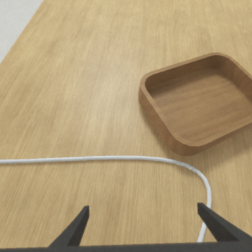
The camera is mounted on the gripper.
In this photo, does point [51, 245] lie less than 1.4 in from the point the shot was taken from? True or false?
False.
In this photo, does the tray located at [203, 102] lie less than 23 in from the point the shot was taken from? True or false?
True.
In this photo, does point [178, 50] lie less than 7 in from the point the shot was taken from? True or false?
False.
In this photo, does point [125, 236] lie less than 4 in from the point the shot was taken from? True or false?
False.
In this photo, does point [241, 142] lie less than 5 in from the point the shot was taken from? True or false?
False.
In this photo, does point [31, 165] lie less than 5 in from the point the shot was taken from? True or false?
False.
